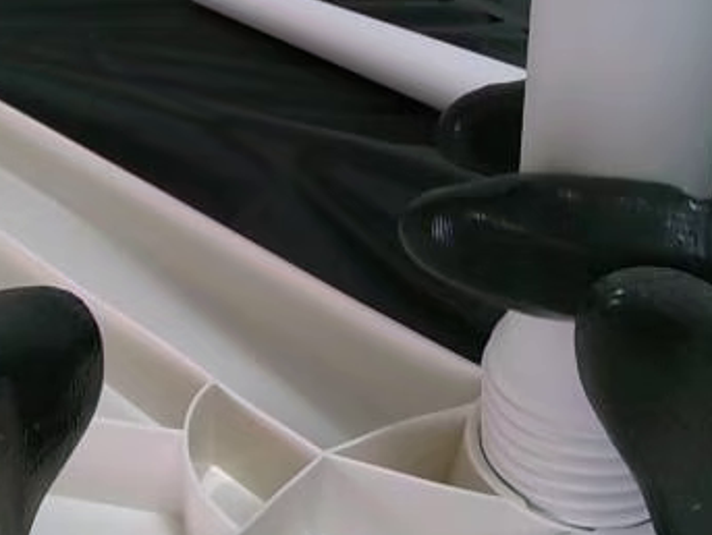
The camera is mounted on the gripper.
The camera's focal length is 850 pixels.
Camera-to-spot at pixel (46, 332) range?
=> 0.085 meters
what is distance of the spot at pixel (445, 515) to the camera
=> 0.183 meters
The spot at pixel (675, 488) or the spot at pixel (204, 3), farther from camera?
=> the spot at pixel (204, 3)
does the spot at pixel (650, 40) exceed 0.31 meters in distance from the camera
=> no
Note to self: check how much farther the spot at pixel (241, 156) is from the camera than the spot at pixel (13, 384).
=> 0.263 meters
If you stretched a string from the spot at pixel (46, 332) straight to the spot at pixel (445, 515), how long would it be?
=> 0.120 meters
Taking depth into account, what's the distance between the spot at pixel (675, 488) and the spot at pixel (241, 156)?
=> 0.272 meters
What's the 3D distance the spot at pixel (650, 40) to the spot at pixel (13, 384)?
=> 0.126 meters
